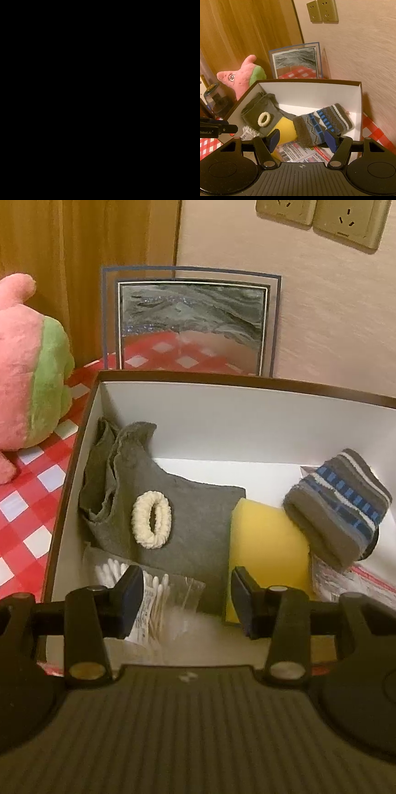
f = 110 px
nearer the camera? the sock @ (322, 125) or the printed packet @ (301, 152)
the printed packet
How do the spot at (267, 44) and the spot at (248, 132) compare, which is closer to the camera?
the spot at (248, 132)
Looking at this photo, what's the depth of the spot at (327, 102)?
0.327 m
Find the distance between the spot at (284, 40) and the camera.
0.509 m
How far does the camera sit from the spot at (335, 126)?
0.262 m
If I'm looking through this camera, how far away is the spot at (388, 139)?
0.213 m
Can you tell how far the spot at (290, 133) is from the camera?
0.277 m
